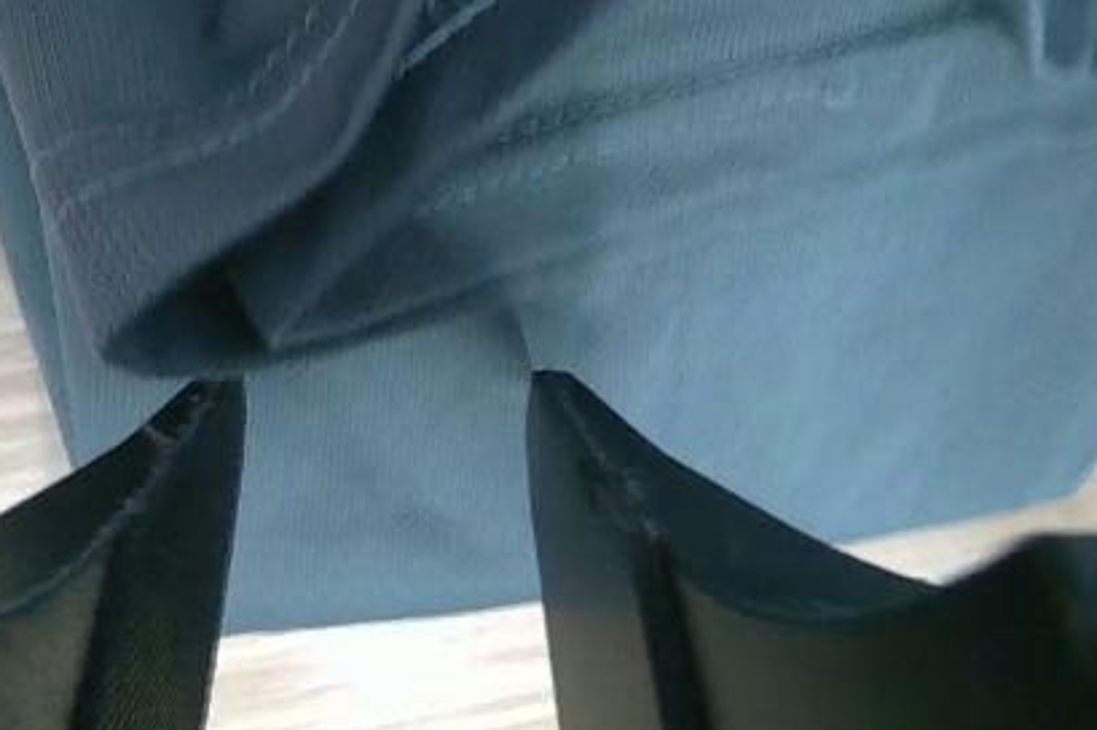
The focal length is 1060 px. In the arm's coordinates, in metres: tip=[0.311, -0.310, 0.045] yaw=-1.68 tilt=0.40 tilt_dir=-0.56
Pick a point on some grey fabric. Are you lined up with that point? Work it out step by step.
Grey fabric: at (730, 17)
Where the gripper would land: (381, 350)
Offset right in the image ≈ 0.047 m
Offset up in the image ≈ 0.049 m
Image right, in the arm's axes = (cos(yaw), sin(yaw)) = (cos(-1.68), sin(-1.68)) = (-0.109, -0.994)
Image up, in the arm's axes = (-sin(yaw), cos(yaw)) = (0.994, -0.109)
Move = offset right * image right + offset up * image up = 0.047 * (-0.109, -0.994) + 0.049 * (0.994, -0.109) = (0.044, -0.052) m
Goal = tip + move = (0.311, -0.310) + (0.044, -0.052) = (0.355, -0.362) m
Distance to move = sqrt(0.044^2 + (-0.052)^2) = 0.068 m
Lined up (within 0.02 m)? 0.068 >= 0.02, so no
